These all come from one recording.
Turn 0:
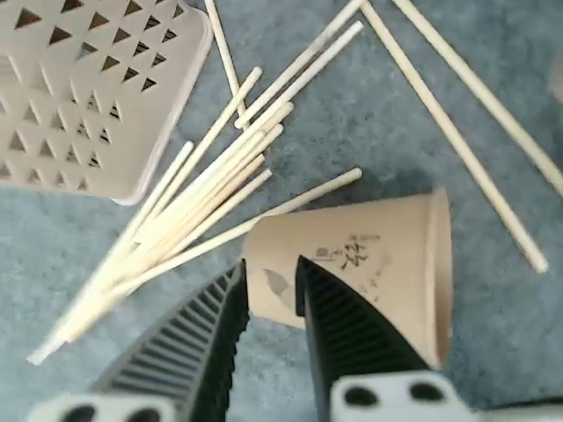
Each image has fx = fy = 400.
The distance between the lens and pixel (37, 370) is 31 centimeters.
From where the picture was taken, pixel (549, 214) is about 19 centimeters away.
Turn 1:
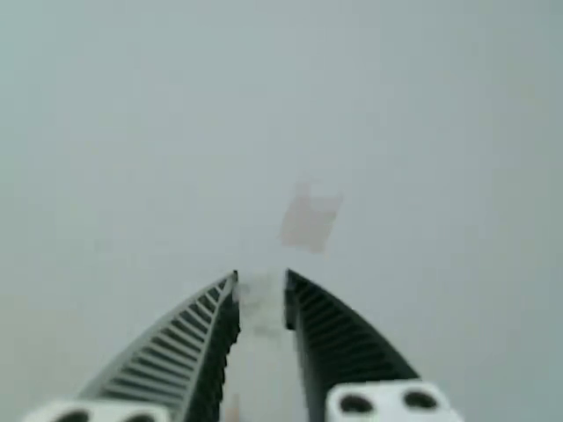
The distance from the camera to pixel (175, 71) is 27 centimeters.
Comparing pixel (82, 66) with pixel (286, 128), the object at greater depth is pixel (286, 128).
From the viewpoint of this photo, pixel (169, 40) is 27 centimeters away.
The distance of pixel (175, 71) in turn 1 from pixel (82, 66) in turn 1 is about 6 centimeters.
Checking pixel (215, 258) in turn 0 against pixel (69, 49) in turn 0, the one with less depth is pixel (69, 49) in turn 0.
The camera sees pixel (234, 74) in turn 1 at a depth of 29 centimeters.
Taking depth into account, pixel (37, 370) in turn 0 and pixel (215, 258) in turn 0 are 19 centimeters apart.
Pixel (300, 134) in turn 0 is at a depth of 22 centimeters.
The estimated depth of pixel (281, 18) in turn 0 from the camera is 22 centimeters.
